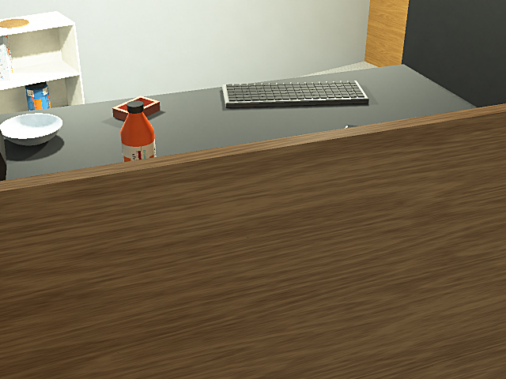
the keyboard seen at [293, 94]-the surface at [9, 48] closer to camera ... The keyboard seen at [293, 94].
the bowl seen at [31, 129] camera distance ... 153cm.
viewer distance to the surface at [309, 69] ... 447cm.
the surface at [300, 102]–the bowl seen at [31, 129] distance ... 64cm.
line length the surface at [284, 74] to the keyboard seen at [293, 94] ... 271cm.
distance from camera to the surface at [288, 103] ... 168cm.
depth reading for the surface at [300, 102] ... 168cm.
